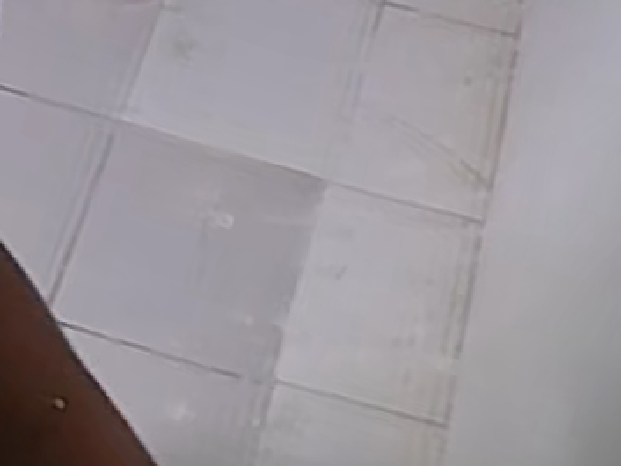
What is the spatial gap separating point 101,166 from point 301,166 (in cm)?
25.8

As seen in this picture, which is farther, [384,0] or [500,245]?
[384,0]

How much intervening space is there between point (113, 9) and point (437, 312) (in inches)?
22.74

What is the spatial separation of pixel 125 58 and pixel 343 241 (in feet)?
1.232

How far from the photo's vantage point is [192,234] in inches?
58.85

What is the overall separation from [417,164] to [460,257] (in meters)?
0.134

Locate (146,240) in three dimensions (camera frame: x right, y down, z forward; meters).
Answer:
(-0.206, 0.009, 1.488)

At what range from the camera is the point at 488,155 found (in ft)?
5.071

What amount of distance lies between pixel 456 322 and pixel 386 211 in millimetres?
166

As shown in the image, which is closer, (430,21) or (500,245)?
(500,245)

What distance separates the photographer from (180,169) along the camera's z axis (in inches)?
59.49

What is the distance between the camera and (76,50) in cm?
153.1

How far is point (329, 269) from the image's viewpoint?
1485 millimetres

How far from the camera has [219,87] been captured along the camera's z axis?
5.063 feet

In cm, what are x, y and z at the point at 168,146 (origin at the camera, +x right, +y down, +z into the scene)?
(-18.3, -11.1, 151.7)

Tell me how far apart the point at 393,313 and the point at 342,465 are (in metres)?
0.194

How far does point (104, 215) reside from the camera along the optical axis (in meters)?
1.493

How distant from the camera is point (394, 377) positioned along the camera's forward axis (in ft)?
4.735

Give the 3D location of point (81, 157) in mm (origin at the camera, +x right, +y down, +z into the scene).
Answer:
(-294, -97, 1512)

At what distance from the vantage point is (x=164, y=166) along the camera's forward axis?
1.510m
